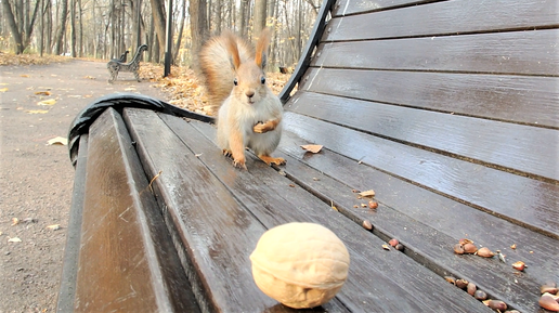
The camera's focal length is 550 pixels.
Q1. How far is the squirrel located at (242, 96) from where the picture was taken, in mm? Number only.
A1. 762

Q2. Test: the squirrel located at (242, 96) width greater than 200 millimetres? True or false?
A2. False.

